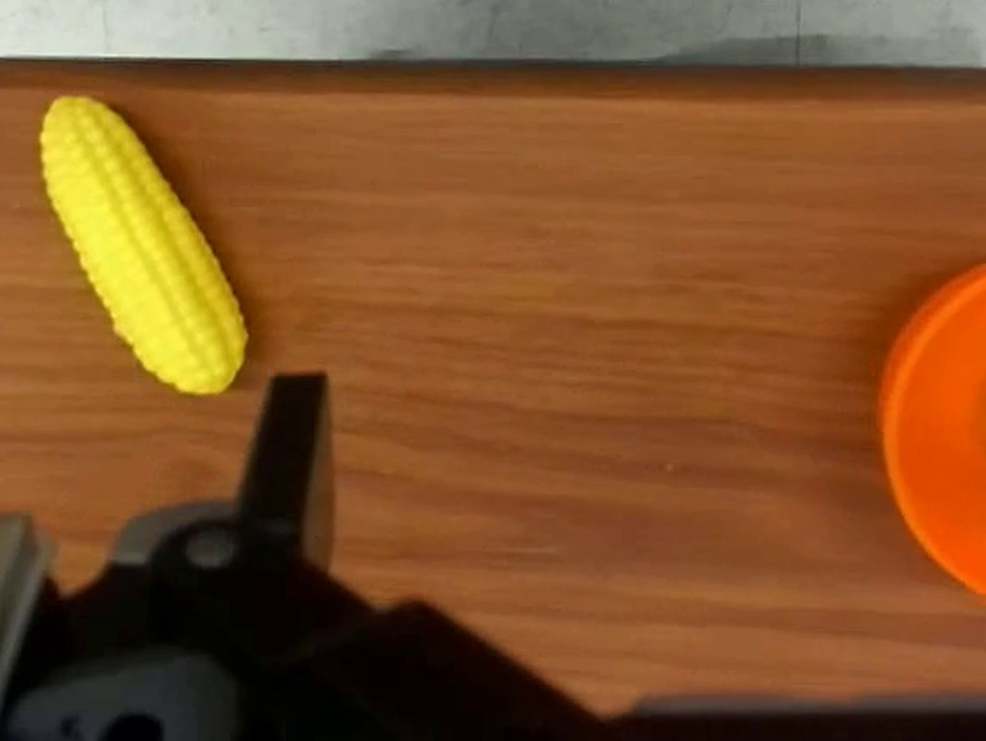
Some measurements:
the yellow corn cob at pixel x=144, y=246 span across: 3.3 centimeters
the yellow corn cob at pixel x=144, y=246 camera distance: 35.0 centimeters
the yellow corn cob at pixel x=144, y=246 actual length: 9.3 centimeters
